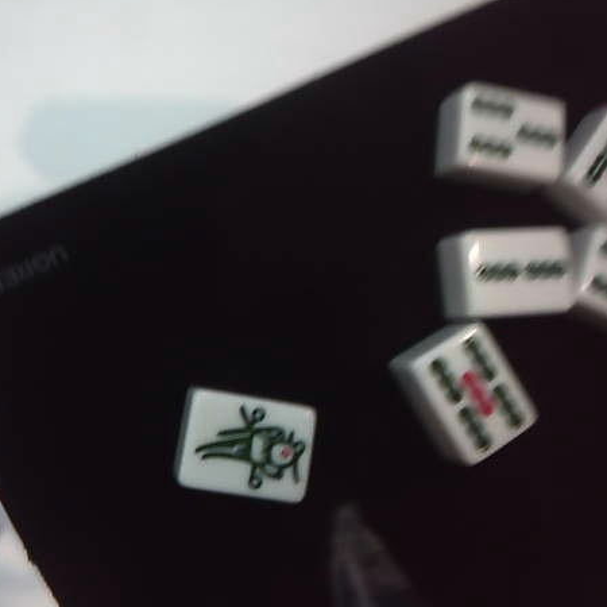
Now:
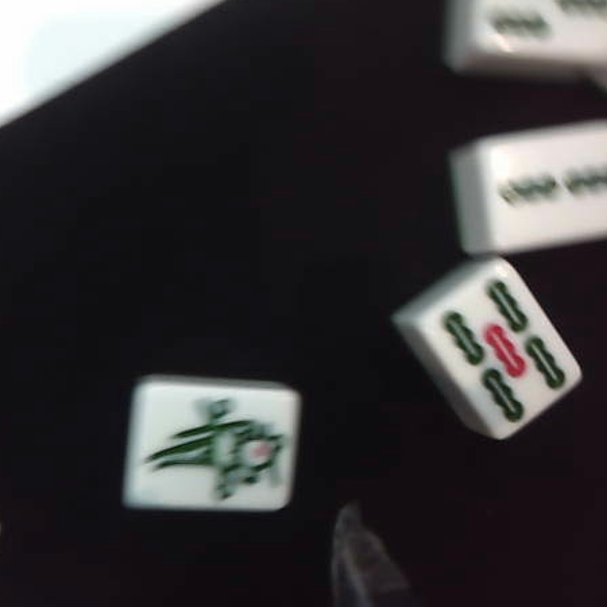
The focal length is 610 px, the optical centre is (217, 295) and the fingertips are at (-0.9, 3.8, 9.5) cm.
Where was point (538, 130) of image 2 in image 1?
[506, 228]
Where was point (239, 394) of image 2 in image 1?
[269, 406]
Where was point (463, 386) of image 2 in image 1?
[444, 420]
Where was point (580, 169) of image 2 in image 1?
[537, 260]
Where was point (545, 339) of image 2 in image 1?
[510, 387]
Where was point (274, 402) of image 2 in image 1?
[296, 415]
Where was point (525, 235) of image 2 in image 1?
[495, 305]
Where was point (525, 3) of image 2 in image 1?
[493, 133]
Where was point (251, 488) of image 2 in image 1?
[278, 482]
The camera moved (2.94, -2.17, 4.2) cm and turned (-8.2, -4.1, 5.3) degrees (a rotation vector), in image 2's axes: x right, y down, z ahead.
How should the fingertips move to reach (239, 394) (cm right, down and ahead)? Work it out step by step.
In image 1: (269, 406)
Lens distortion: small
Corrected for the turn = (269, 406) rotated by (8.2, 4.1, -5.3) degrees = (318, 311)
Disparity in y = 311 - 394 = -83 px
Pixels from centre = 311 - 295 = 16 px
Depth = (focal length * move down - pixels from centre * move ahead) / disparity = (610 * (-2.17) - 16 * 4.2) / (-83) = (-1323.7 - 67.2) / (-83) = -1390.9 / (-83) = 16.8 cm
Right of the camera = (x - centre x) * depth / focal length = (239 - 217) * 16.8 / 610 = 0.6 cm
Down from the camera = (y - centre y) * depth / focal length = (394 - 295) * 16.8 / 610 = 2.7 cm
Offset = (right, down, depth) - fingertips = (0.6, 2.7, 16.8) - (-0.9, 3.8, 9.5) = (1.5, -1.1, 7.3) cm
Would the fingertips close on that exact spot? no
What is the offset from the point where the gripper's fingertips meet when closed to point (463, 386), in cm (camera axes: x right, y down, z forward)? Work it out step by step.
In image 1: (444, 420)
Lens distortion: small
Corrected for the turn = (444, 420) rotated by (8.2, 4.1, -5.3) degrees = (498, 310)
Disparity in y = 310 - 386 = -76 px
Pixels from centre = 310 - 295 = 15 px
Depth = (focal length * move down - pixels from centre * move ahead) / disparity = (610 * (-2.17) - 15 * 4.2) / (-76) = (-1323.7 - 63) / (-76) = -1386.7 / (-76) = 18.2 cm
Right of the camera = (x - centre x) * depth / focal length = (463 - 217) * 18.2 / 610 = 7.3 cm
Down from the camera = (y - centre y) * depth / focal length = (386 - 295) * 18.2 / 610 = 2.7 cm
Offset = (right, down, depth) - fingertips = (7.3, 2.7, 18.2) - (-0.9, 3.8, 9.5) = (8.2, -1.1, 8.7) cm
Would the fingertips close on that exact spot? no
